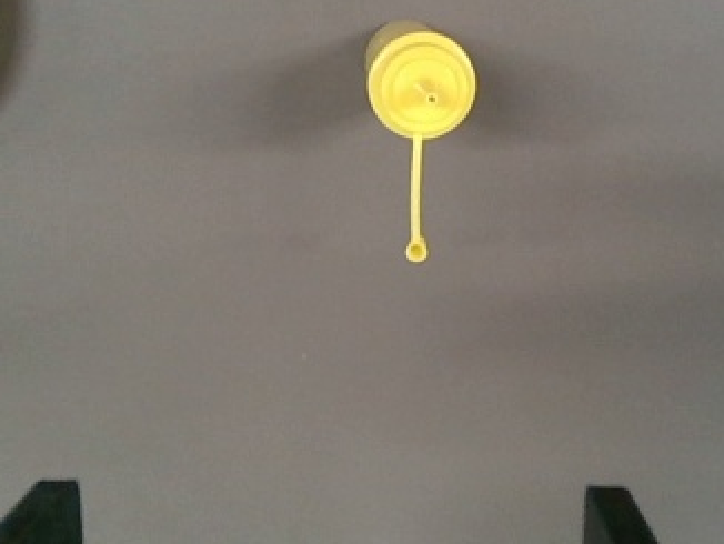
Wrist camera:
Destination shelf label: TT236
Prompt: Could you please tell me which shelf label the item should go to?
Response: Shelf label TT236.

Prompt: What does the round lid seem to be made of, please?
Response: It seems to be plastic.

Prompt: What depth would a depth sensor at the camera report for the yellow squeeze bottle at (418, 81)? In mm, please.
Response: 370

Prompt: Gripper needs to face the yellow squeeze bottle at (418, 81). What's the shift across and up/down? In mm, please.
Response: right 22, up 83

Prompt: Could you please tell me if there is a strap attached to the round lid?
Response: Yes, a thin strap extends from the lid.

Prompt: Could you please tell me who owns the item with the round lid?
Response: The photo can't show who owns it, so I can't tell.

